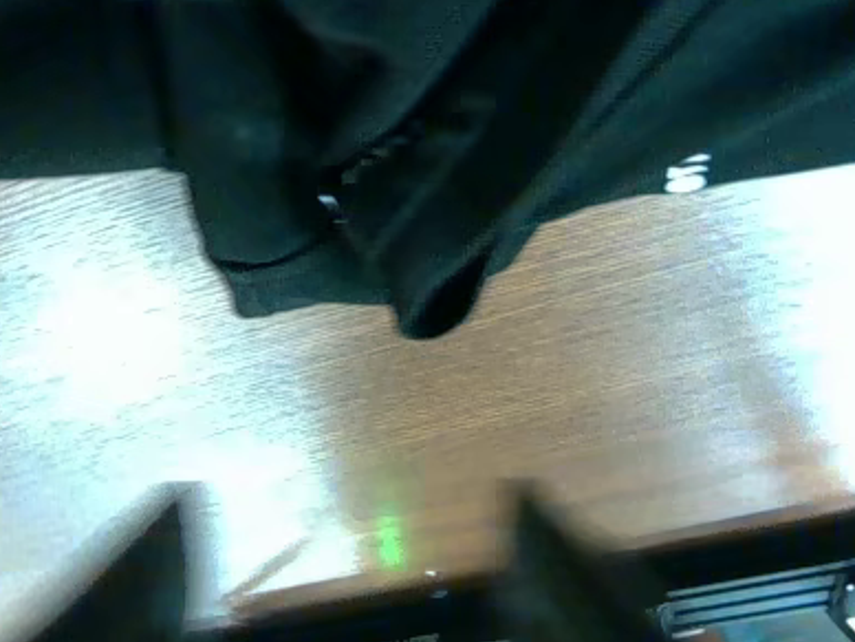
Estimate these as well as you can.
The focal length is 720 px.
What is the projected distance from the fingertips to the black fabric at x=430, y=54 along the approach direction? 7.2 cm
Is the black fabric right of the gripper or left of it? Right
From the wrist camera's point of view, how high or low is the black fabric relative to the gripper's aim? Up 4.8 cm
